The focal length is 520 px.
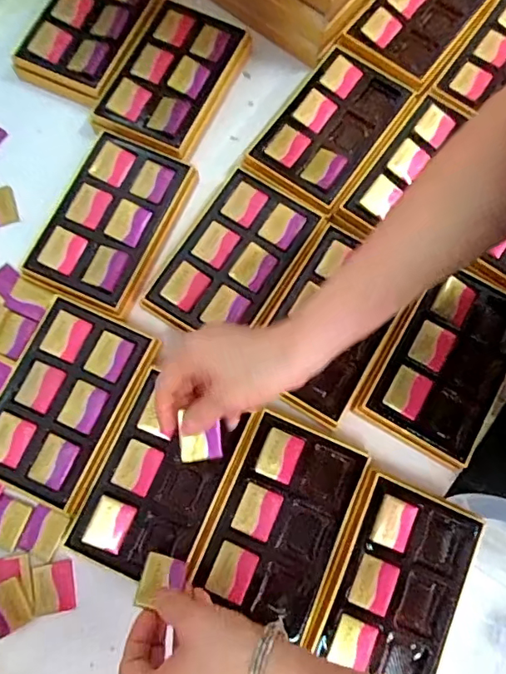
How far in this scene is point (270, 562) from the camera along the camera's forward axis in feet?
1.40

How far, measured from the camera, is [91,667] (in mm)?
431

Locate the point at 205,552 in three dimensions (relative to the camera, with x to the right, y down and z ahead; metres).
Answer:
(-0.038, 0.174, 0.419)

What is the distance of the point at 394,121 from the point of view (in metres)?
0.53

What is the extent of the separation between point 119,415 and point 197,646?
0.636 ft

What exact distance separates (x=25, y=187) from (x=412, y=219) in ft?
1.34

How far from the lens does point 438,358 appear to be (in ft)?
1.55

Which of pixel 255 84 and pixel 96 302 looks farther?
pixel 255 84

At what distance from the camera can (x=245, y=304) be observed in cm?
47.5

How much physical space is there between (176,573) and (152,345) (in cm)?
18.9

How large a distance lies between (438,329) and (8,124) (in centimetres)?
49.1

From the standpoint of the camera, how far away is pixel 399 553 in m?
0.43

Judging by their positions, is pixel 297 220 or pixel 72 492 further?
pixel 297 220

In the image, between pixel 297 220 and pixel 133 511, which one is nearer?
pixel 133 511

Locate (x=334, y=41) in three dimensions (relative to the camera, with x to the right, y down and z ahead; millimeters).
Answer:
(87, -315, 555)

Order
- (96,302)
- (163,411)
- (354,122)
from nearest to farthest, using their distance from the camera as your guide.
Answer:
(163,411)
(96,302)
(354,122)

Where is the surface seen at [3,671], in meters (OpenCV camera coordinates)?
(-0.201, 0.271, 0.421)

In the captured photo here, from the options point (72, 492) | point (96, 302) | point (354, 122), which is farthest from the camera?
point (354, 122)

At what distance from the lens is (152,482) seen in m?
0.44

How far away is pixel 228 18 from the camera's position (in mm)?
569

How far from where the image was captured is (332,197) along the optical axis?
51.0 cm

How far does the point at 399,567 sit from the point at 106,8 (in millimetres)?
620

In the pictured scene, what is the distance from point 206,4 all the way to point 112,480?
20.04 inches
